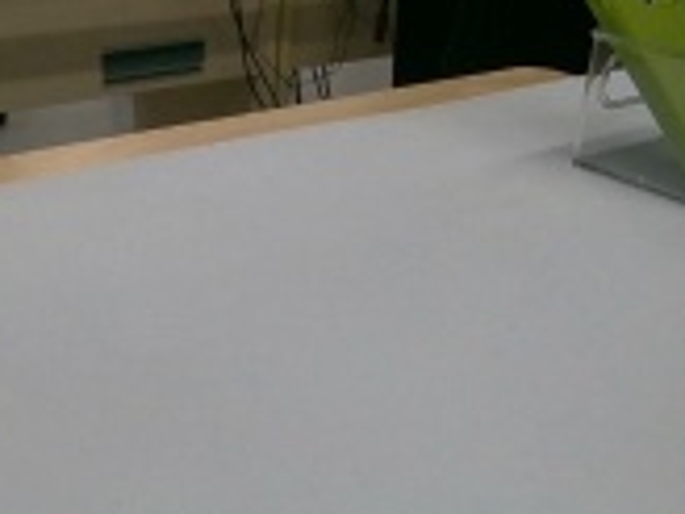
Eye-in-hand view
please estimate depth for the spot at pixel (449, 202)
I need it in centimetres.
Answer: It's 48 centimetres away.
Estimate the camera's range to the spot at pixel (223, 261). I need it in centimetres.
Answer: The camera is 39 centimetres from the spot at pixel (223, 261).
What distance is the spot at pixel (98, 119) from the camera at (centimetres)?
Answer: 202 centimetres from the camera.
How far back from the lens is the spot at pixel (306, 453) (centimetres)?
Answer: 28 centimetres or so.
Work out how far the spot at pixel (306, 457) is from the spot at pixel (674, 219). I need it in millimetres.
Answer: approx 272 millimetres
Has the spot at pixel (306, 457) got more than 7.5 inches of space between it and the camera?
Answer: yes
